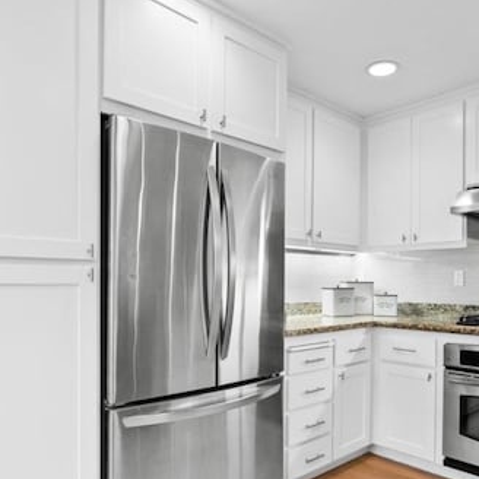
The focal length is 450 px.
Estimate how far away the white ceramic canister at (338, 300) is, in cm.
333.0
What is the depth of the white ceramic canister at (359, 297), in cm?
366.0
